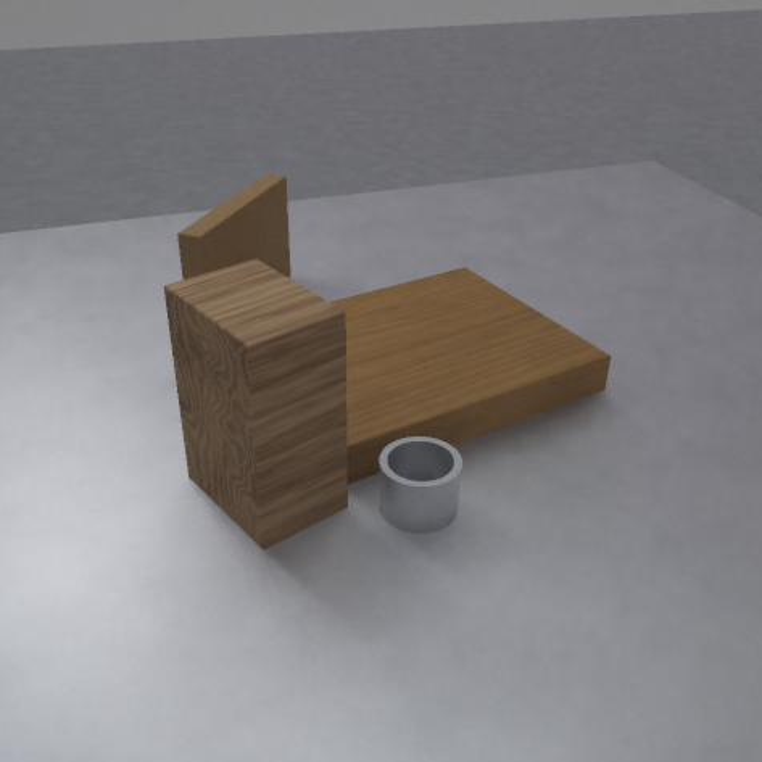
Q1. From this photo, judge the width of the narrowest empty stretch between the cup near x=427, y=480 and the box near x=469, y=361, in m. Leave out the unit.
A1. 0.015

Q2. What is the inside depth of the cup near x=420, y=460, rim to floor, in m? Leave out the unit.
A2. 0.027

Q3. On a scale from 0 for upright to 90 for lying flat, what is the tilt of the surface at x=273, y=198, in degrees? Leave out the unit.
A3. 1

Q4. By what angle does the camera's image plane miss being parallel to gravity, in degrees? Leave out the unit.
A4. 32

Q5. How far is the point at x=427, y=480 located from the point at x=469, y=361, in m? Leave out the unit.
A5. 0.107

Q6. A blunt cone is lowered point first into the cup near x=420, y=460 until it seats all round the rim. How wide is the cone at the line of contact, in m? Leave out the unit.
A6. 0.037

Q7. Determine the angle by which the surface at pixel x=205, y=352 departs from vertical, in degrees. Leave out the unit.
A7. 0

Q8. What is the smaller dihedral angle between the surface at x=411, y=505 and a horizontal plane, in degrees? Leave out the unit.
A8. 89

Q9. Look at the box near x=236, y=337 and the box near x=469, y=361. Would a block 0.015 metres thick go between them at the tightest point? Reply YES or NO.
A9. NO.

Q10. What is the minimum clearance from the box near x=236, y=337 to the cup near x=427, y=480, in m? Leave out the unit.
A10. 0.018

